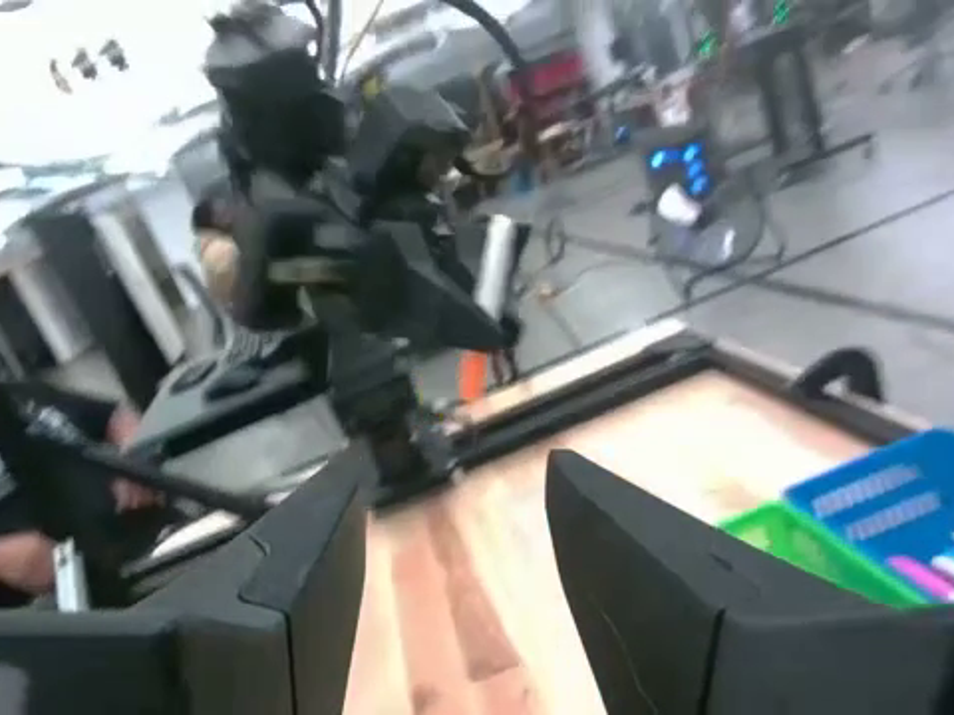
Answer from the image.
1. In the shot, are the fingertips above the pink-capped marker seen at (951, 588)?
yes
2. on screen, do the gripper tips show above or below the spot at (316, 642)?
above
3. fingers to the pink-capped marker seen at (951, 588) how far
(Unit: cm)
40.8 cm
